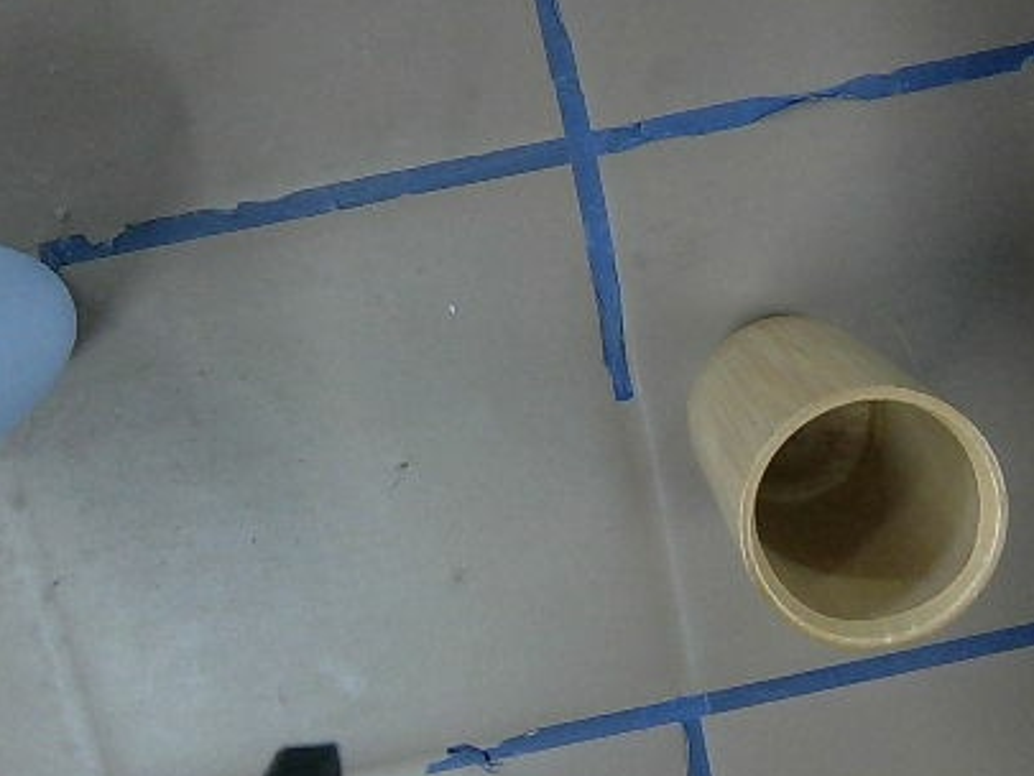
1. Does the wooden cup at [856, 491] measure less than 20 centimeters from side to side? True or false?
True
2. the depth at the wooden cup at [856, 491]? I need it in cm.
45.2
